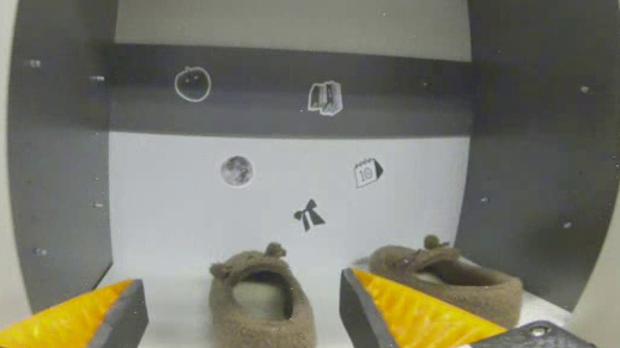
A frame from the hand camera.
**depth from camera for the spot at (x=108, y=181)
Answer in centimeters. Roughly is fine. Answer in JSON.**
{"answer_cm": 44}

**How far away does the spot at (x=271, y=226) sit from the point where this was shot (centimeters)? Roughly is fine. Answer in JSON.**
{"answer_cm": 51}

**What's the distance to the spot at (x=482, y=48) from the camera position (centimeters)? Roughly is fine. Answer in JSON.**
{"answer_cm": 51}

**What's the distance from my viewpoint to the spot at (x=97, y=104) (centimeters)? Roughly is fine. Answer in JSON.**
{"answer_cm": 36}

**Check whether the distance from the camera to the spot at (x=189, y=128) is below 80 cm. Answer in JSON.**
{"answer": true}

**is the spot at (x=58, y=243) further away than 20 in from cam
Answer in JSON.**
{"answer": false}

